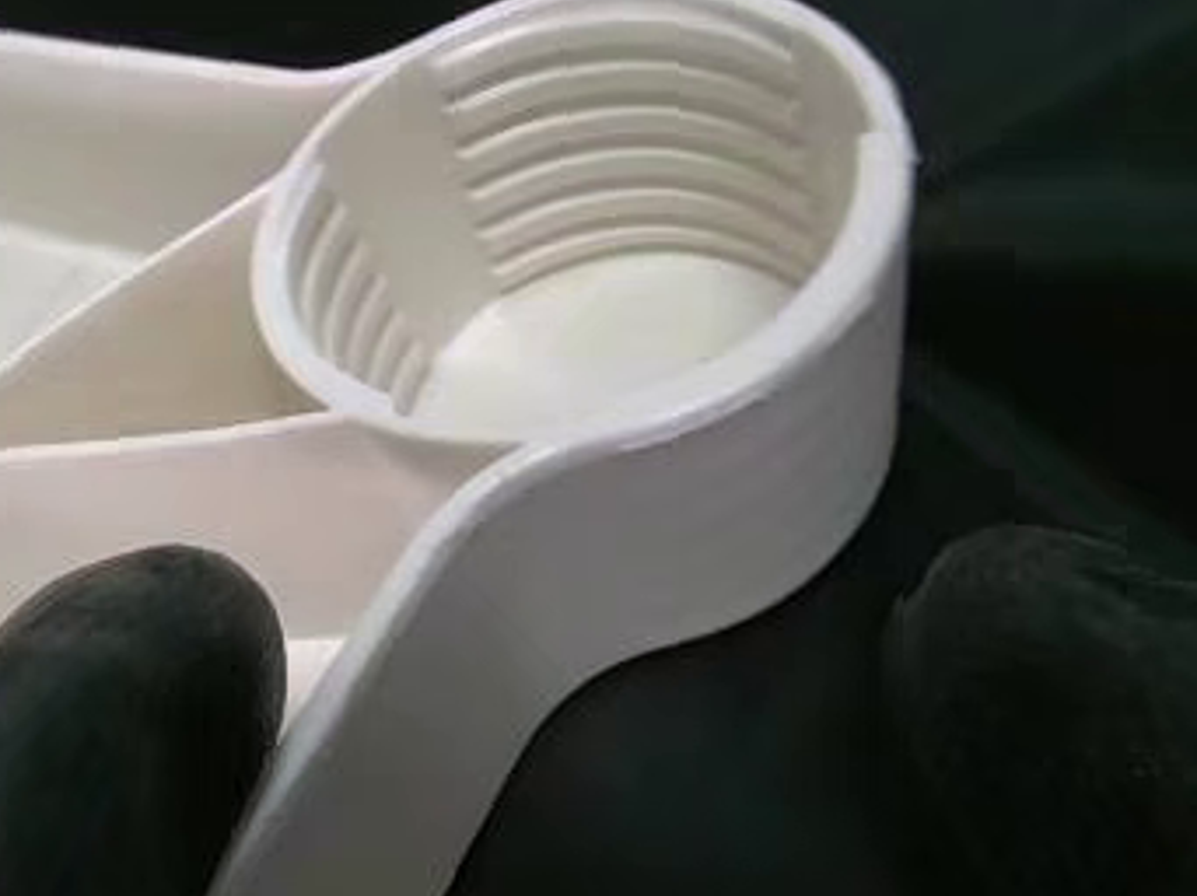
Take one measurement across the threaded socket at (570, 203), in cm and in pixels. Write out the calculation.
Physical size: about 5.1 cm
Endpoints: (253, 281), (858, 134)
Size in pixels = sqrt((858 - 253)^2 + (281 - 134)^2) = 623 px
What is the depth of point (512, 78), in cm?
13.0
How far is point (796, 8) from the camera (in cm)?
11.9
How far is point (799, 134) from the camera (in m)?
0.122
